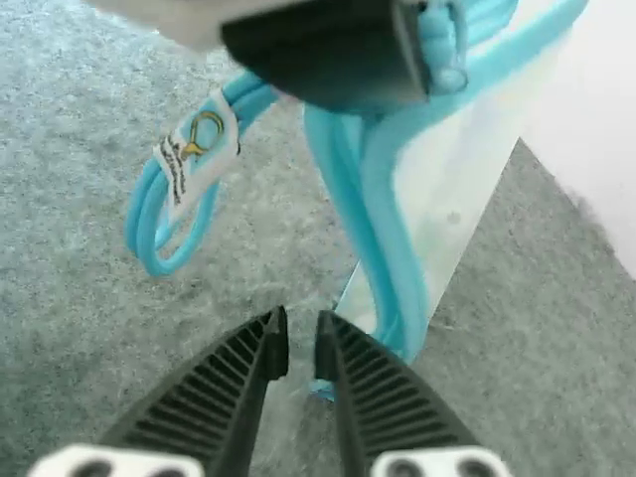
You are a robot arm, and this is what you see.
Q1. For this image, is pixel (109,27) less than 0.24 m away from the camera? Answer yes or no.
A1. no

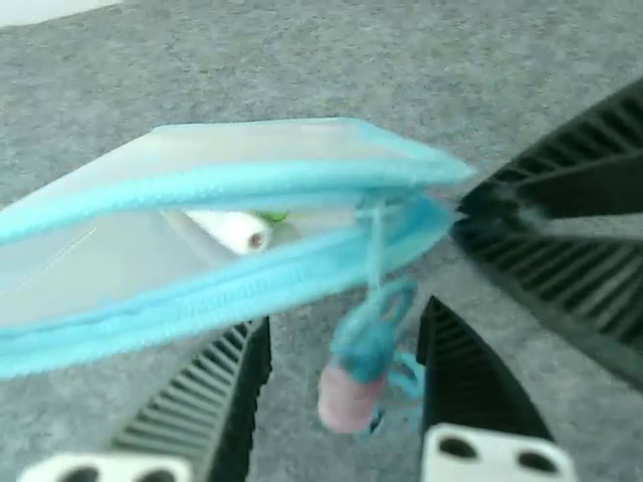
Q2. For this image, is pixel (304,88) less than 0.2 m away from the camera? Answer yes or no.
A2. no

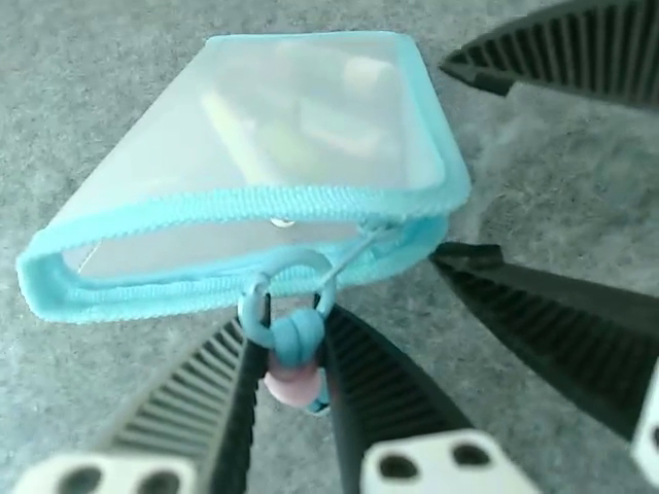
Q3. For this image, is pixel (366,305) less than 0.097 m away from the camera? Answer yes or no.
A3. no

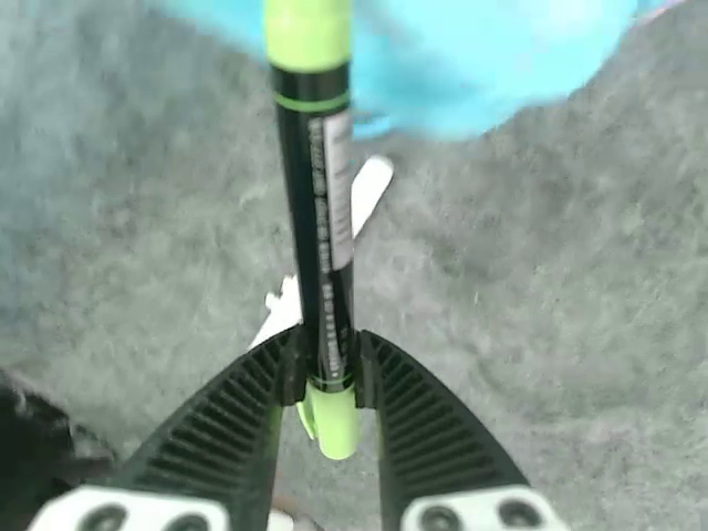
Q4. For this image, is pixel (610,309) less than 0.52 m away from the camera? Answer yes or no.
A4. yes

